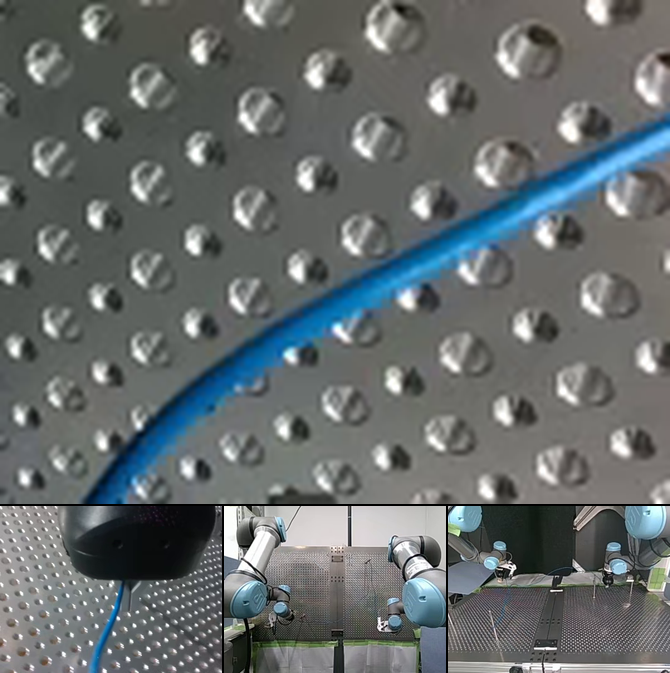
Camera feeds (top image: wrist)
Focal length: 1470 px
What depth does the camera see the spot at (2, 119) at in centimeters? 26.9 cm
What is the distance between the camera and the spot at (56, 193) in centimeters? 27.6 cm
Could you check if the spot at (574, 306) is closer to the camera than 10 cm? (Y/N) N
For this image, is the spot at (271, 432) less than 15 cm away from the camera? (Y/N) N
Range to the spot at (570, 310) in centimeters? 25.6 cm
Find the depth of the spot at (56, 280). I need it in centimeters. 28.9 cm
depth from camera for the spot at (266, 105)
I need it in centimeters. 25.2 cm
